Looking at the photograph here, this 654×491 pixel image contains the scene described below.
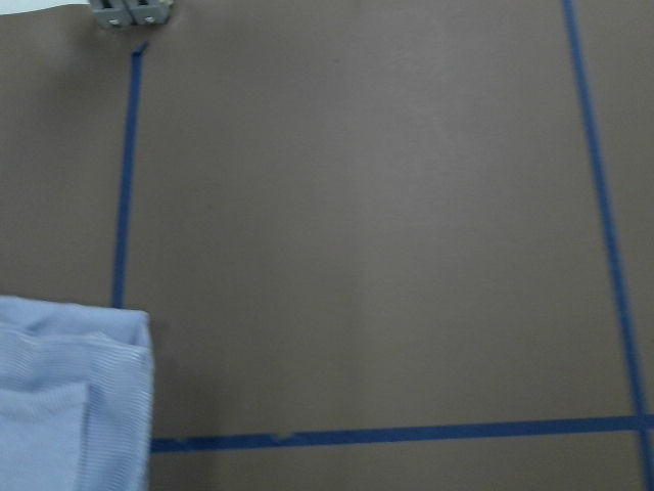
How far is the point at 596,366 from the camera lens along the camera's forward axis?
0.353 metres

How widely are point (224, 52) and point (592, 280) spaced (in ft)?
1.220

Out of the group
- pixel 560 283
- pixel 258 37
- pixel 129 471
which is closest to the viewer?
pixel 129 471

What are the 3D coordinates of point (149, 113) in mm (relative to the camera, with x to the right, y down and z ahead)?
(-160, -117, 422)

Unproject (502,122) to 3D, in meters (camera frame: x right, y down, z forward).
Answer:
(0.150, -0.105, 0.408)

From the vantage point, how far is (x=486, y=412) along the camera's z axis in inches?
13.64

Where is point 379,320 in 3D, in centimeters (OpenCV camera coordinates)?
(4.0, 5.9, 36.6)

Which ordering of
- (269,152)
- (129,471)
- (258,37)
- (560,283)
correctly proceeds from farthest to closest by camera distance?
(258,37), (269,152), (560,283), (129,471)

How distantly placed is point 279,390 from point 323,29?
1.059 ft

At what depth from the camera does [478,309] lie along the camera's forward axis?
1.202 feet

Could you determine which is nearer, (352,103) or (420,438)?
(420,438)

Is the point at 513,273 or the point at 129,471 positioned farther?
the point at 513,273

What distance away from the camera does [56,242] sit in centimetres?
39.3

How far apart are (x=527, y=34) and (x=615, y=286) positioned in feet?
0.778

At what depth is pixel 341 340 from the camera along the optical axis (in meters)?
0.363

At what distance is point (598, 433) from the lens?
1.118 feet

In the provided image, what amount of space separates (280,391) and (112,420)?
0.124 metres

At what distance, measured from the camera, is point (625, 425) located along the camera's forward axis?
0.342 meters

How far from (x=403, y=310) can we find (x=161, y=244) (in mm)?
203

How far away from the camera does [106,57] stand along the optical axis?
0.439m

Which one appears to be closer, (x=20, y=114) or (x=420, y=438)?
(x=420, y=438)

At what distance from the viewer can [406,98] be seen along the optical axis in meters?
0.418

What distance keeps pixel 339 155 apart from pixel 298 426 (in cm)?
21.9
